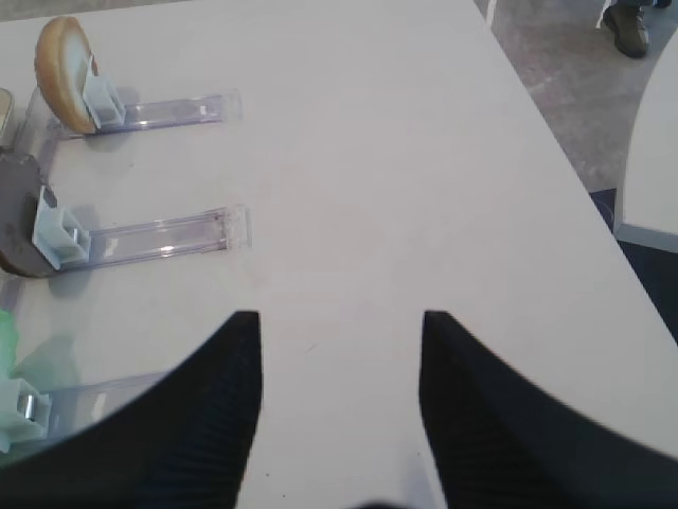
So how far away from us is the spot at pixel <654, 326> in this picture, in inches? 13.6
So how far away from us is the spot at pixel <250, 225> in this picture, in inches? 16.0
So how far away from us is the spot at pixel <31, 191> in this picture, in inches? 14.2
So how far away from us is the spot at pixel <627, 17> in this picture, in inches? 79.1
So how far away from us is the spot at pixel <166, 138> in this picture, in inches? 18.5
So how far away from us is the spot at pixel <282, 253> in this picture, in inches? 15.3
